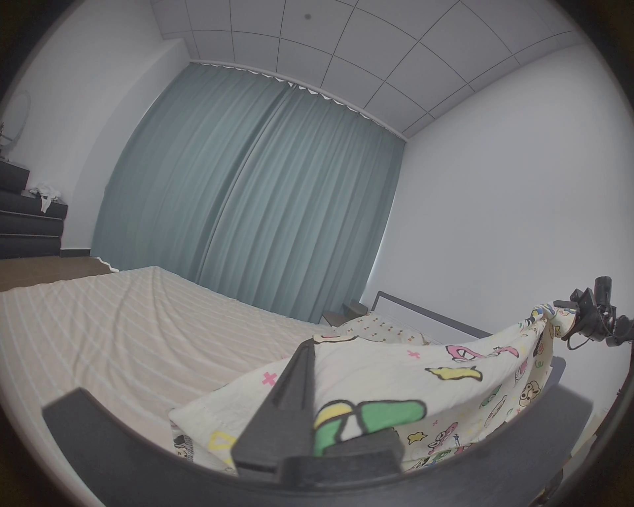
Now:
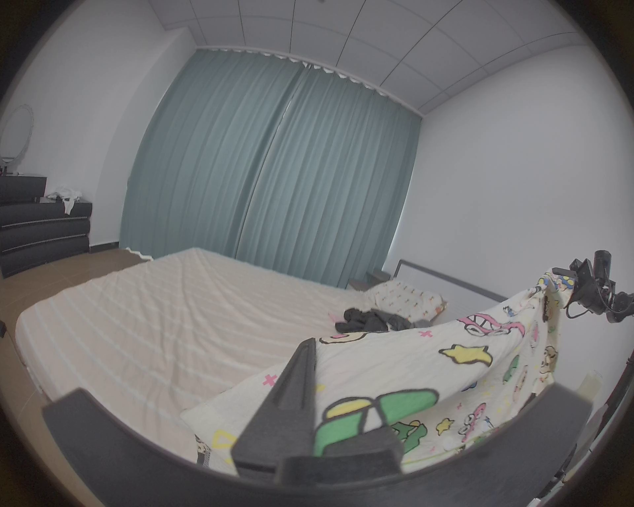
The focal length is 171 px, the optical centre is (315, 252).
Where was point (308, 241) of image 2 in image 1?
[277, 267]
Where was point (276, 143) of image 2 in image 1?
[251, 161]
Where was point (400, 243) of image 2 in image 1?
[380, 273]
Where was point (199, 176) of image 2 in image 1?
[171, 190]
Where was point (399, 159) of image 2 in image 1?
[381, 183]
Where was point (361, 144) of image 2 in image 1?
[341, 167]
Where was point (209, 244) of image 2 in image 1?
[173, 262]
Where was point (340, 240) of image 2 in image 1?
[314, 268]
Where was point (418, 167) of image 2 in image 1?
[401, 192]
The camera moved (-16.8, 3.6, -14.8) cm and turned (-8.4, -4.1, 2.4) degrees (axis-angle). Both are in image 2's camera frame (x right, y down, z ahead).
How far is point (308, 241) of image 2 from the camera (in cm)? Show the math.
Same point in image 1: (277, 267)
Lens distortion: small
Without the rotation = (277, 267) rotated by (8.4, 4.1, -2.4) degrees = (290, 243)
Disparity in x = 290 - 308 = -18 px
Pixels from centre = 290 - 315 = -25 px
Depth = (focal length * move right - pixels from centre * move ahead) / disparity = (171 * (-16.8) - (-25) * (-14.8)) / (-18) = (-2872.8 - 370) / (-18) = -3242.8 / (-18) = 180.2 cm
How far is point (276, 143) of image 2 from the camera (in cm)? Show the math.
Same point in image 1: (251, 161)
Lens distortion: too large to triangulate
Estimated depth ≈ 157.3 cm
